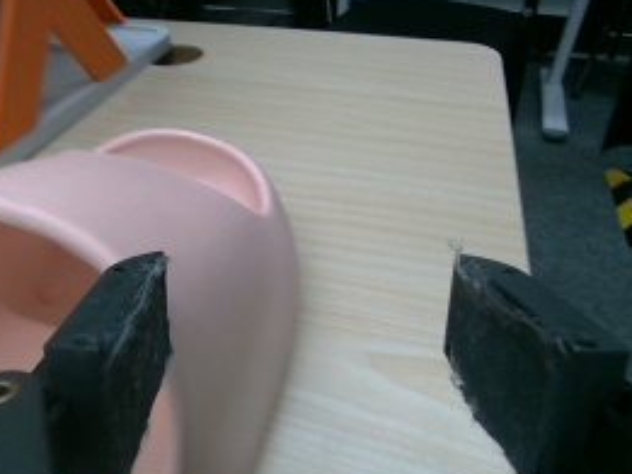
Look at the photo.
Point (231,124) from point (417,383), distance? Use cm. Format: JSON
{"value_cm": 20.6}
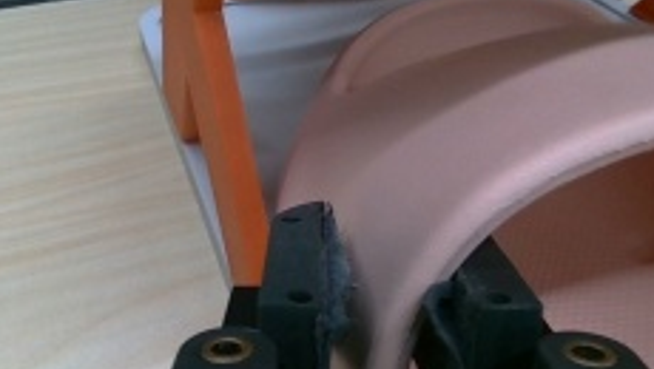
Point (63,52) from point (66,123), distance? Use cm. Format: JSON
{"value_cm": 6.2}
